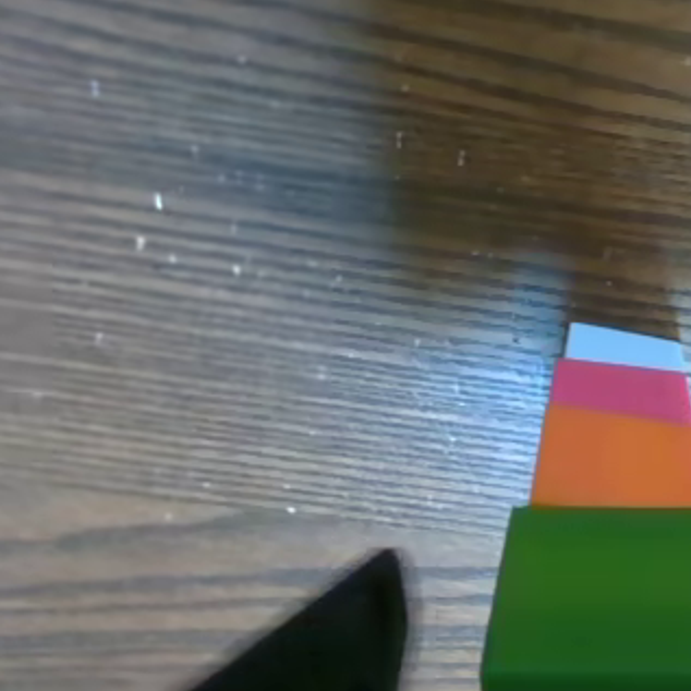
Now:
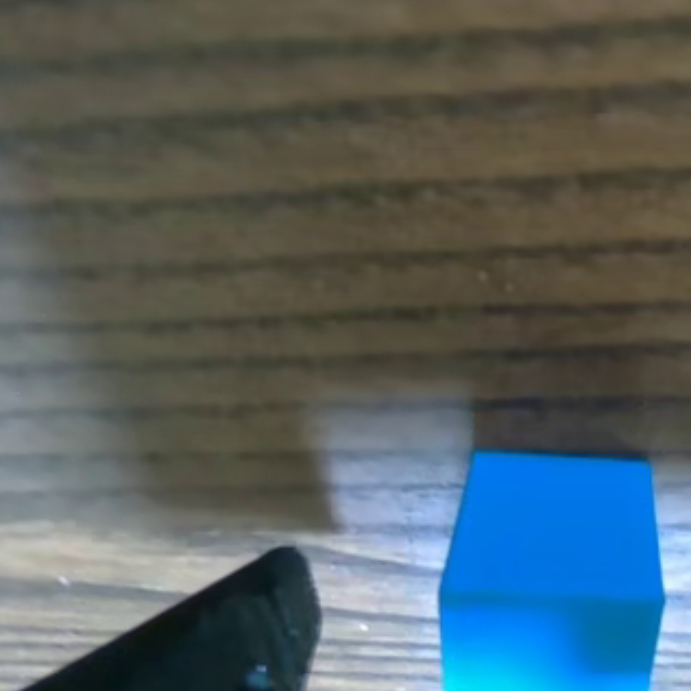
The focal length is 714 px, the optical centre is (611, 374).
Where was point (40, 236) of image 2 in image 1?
out of view
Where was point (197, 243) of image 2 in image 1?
out of view
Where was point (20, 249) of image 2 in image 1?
out of view
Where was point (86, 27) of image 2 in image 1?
out of view
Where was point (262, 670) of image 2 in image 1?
on the gripper
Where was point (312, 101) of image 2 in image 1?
out of view
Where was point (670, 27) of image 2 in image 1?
out of view
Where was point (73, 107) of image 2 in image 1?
out of view
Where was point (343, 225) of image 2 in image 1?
out of view
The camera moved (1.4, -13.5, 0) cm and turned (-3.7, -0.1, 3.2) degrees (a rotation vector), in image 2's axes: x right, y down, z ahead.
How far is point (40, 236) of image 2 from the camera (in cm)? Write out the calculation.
Match in image 1: out of view, so can't triangulate
Estimated depth ≈ 8.7 cm
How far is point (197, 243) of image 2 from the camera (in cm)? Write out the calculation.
Match in image 1: out of view, so can't triangulate
Estimated depth ≈ 8.8 cm
